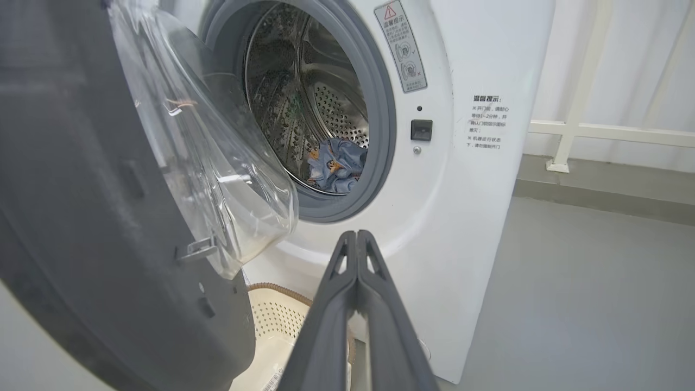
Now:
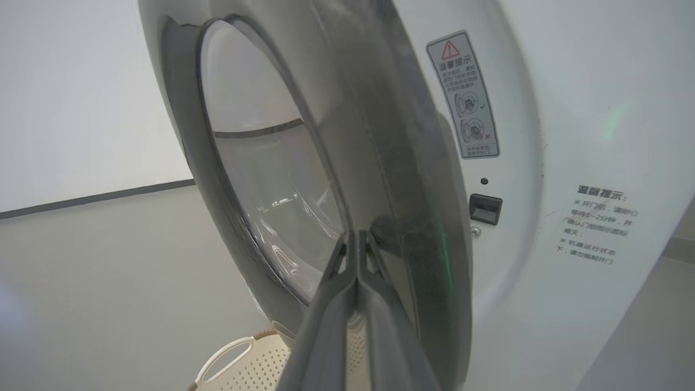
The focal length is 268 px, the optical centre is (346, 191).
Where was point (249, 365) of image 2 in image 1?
[254, 310]
